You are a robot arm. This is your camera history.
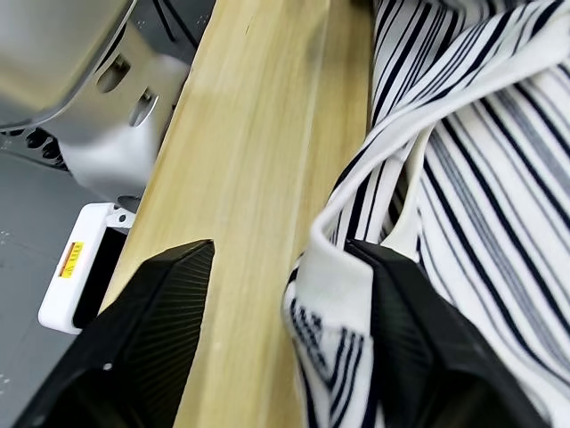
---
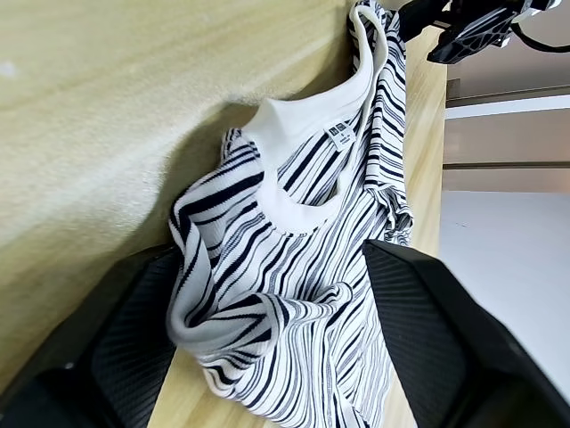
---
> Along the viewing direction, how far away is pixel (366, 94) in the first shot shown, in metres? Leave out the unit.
0.160
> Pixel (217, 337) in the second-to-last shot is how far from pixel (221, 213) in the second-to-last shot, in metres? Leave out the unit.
0.066
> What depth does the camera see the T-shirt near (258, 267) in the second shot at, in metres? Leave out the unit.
0.105
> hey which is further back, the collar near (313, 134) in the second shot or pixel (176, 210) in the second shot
collar near (313, 134) in the second shot
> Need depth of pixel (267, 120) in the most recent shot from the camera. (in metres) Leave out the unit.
0.102
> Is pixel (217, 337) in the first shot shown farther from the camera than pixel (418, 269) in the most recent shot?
Yes.
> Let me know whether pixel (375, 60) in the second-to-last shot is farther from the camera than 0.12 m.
Yes.
